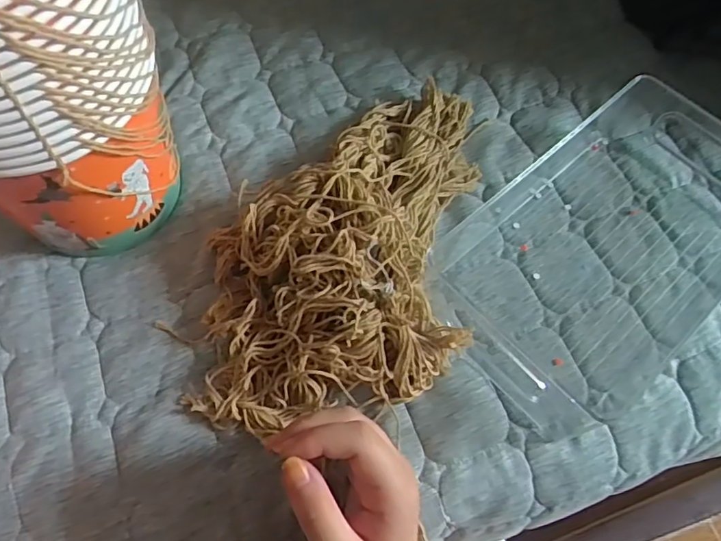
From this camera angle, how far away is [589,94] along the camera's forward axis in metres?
0.506

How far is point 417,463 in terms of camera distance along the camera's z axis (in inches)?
14.37

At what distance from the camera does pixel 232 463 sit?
0.360 meters

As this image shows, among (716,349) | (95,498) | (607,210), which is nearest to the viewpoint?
(95,498)

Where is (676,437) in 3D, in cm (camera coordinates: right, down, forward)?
(22.8, 12.1, 39.6)

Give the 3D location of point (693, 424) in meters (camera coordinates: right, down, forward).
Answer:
(0.240, 0.111, 0.396)

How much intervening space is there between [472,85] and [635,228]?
196mm

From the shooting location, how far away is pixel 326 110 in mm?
495

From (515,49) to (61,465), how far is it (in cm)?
52.9

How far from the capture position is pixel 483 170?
476 mm

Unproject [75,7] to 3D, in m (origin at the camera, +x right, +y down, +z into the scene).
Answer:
(-0.138, -0.128, 0.259)

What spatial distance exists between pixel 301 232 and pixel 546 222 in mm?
210

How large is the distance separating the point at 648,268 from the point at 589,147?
0.120 metres

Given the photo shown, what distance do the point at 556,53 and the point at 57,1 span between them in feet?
1.466

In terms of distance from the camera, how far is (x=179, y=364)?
1.274 ft

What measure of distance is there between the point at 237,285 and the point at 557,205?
27.4 centimetres

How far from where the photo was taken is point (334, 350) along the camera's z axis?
353 mm

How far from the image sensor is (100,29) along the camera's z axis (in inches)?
11.02

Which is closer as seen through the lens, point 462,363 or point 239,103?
point 462,363

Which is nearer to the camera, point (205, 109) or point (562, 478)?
point (562, 478)

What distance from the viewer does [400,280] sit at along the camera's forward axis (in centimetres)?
38.8

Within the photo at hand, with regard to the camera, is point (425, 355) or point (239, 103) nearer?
point (425, 355)

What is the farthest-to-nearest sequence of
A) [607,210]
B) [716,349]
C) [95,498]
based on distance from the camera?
[607,210], [716,349], [95,498]
